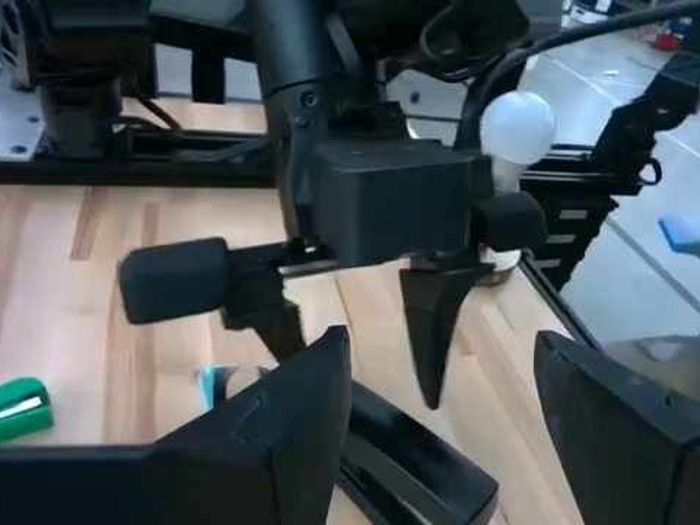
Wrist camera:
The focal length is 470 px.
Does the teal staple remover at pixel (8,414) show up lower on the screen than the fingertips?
yes
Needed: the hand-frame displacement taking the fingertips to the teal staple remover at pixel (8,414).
left 20 cm, then down 9 cm, then forward 9 cm
